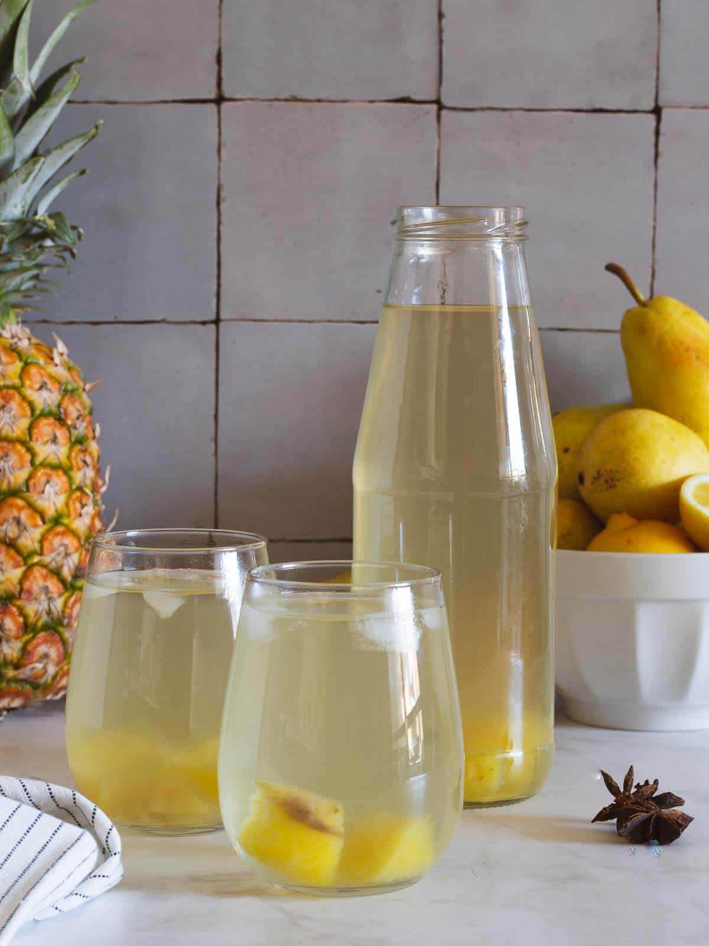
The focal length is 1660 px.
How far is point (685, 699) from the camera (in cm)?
78.3
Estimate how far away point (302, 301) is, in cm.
96.5
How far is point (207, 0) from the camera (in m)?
0.940
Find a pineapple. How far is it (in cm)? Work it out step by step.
Location: (294, 833)
Opposite edges: (250, 797), (337, 870)
Size in the image = sqrt((337 - 250)**2 + (870 - 797)**2) = 114 px
Actual size ~ 3.8 cm
Distance = focal length * actual size / size in the image = 1660 * 3.8 / 114 = 55.3 cm
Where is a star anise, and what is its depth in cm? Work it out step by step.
Location: (644, 811)
Opposite edges: (603, 780), (683, 829)
Size in the image = sqrt((683 - 603)**2 + (829 - 780)**2) = 94 px
Actual size ~ 3.5 cm
Distance = focal length * actual size / size in the image = 1660 * 3.5 / 94 = 61.8 cm
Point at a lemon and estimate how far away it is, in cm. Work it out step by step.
Location: (640, 537)
Opposite edges: (598, 534), (693, 543)
Size in the image = sqrt((693 - 598)**2 + (543 - 534)**2) = 95 px
Actual size ~ 4.6 cm
Distance = focal length * actual size / size in the image = 1660 * 4.6 / 95 = 80.4 cm
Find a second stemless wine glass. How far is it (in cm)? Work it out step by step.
Location: (341, 726)
Opposite edges: (338, 894), (344, 562)
Size in the image = sqrt((344 - 338)**2 + (894 - 562)**2) = 332 px
Actual size ~ 11.2 cm
Distance = focal length * actual size / size in the image = 1660 * 11.2 / 332 = 56.0 cm
